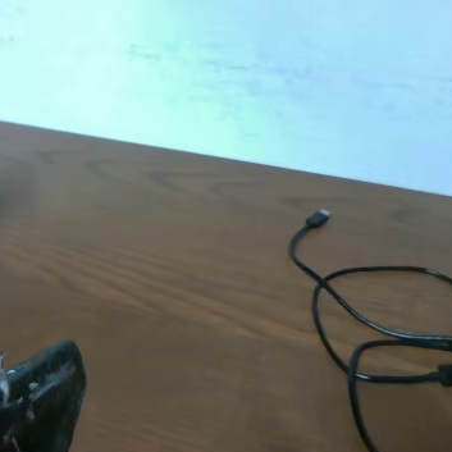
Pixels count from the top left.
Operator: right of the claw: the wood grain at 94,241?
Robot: Nope.
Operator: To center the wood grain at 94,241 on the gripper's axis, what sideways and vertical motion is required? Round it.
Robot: 20 centimetres left; 12 centimetres down.
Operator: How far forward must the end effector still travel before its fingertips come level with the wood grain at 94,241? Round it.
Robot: Around 32 centimetres.
